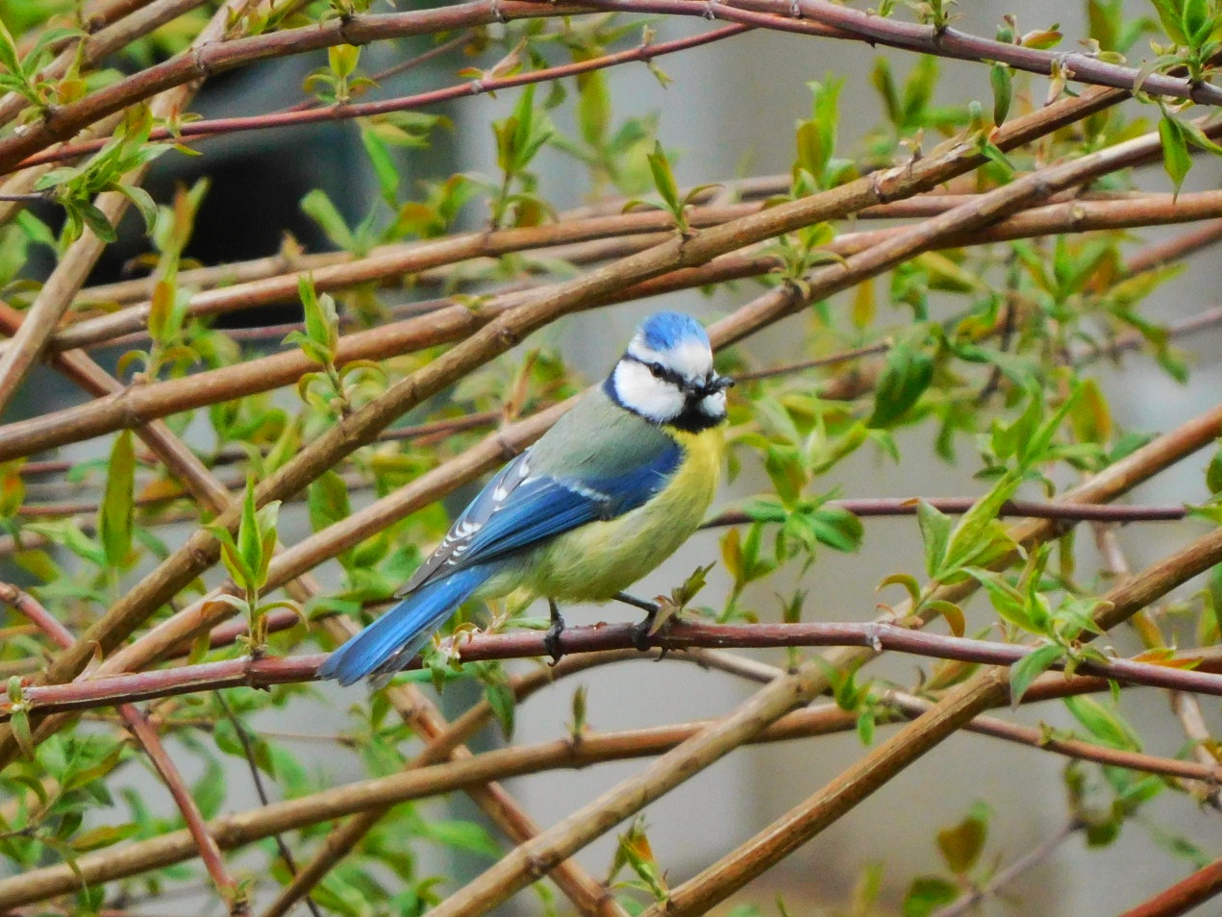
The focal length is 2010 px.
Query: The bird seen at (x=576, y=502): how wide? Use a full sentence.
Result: The breadth of the bird seen at (x=576, y=502) is about 1.9 inches.
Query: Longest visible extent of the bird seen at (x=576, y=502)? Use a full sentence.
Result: At full length, the bird seen at (x=576, y=502) measures close to 4.3 inches.
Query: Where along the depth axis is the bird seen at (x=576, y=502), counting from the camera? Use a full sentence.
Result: As far as I can tell, the bird seen at (x=576, y=502) is 17.8 inches from the camera.
